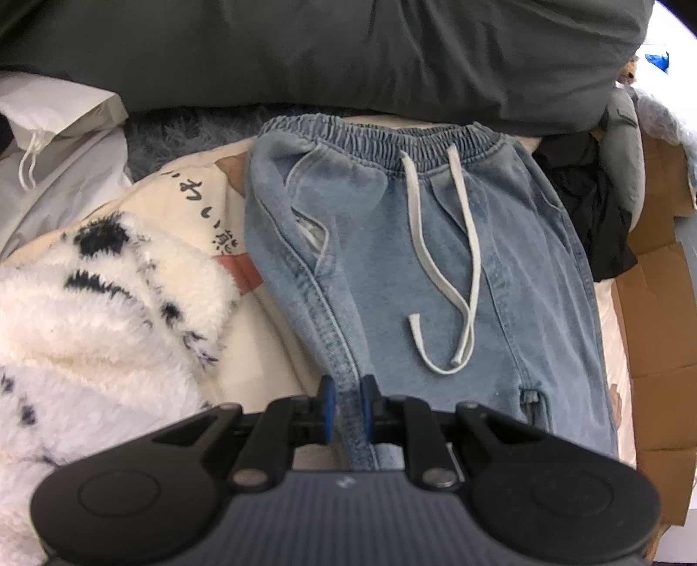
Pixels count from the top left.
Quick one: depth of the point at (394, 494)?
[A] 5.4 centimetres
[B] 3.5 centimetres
[A]
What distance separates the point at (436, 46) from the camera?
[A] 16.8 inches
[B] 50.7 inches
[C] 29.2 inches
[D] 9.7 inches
[D]
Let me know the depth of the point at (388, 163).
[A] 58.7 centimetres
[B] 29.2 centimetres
[B]
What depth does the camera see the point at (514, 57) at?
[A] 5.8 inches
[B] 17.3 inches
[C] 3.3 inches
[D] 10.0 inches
[D]
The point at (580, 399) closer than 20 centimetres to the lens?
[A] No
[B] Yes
[A]
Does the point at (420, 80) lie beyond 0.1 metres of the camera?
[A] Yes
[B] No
[A]
